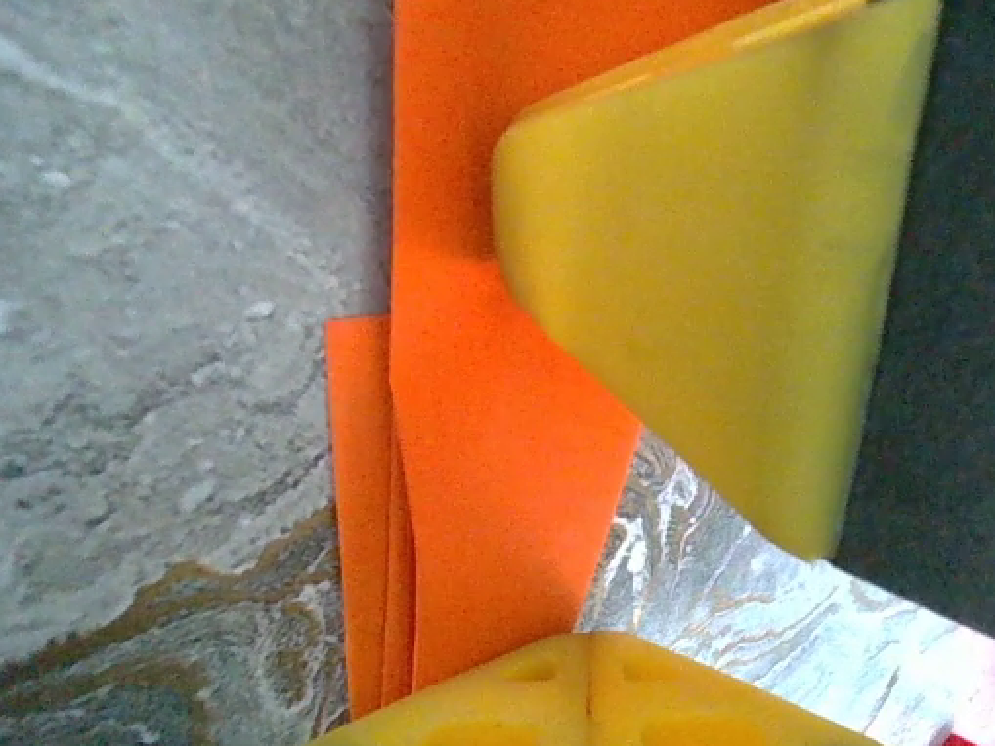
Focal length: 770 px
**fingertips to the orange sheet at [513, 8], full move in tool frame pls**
left 0.01 m, then up 0.07 m, then forward 0.01 m

